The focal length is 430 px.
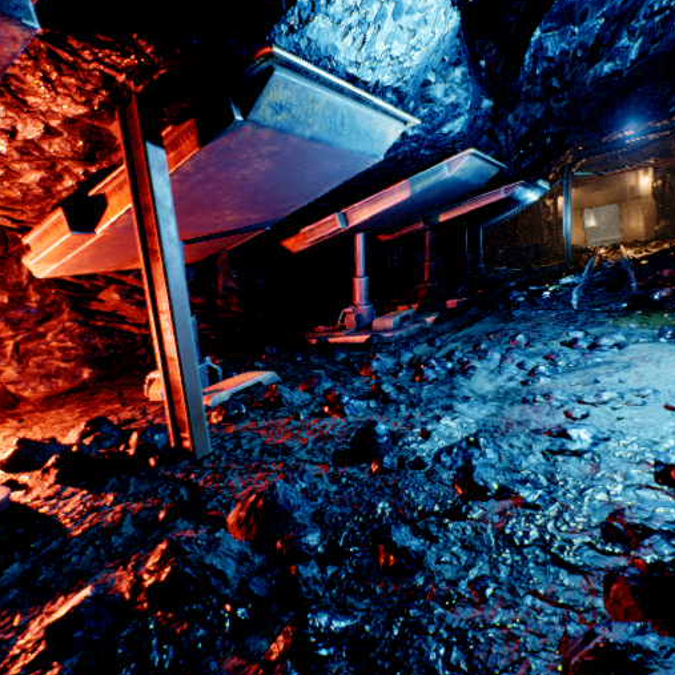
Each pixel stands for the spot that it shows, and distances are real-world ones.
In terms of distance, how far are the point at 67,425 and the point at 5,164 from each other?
7.04 feet

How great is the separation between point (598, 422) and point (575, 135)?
1115 cm

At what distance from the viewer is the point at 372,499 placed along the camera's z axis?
6.55 ft

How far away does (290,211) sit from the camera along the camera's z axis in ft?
13.5

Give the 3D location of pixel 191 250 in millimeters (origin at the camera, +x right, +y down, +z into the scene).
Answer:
(-1464, -893, 4404)

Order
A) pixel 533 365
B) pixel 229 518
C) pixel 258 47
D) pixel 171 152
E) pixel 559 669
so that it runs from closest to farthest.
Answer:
pixel 559 669 < pixel 229 518 < pixel 258 47 < pixel 171 152 < pixel 533 365

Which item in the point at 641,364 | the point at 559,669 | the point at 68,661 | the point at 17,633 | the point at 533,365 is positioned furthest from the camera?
the point at 533,365

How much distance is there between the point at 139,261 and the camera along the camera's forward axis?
420 cm

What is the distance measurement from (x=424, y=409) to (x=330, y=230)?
3517 millimetres

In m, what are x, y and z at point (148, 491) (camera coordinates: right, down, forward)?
(-0.96, 0.78, 2.34)

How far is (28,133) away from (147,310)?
158 inches

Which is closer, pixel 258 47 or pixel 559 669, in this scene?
pixel 559 669

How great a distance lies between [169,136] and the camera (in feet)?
8.11

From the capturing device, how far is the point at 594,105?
937cm

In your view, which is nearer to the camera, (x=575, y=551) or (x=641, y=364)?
(x=575, y=551)

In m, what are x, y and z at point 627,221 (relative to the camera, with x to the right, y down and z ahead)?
(15.93, -6.37, 21.73)

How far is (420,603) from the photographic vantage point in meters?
1.42

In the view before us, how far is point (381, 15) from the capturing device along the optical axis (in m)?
2.33

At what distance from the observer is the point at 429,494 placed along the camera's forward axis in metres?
1.97

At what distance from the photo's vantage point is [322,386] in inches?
142

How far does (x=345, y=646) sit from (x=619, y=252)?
17.9 m

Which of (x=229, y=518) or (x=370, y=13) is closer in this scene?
(x=229, y=518)

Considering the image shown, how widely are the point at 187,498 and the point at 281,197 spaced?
2452mm
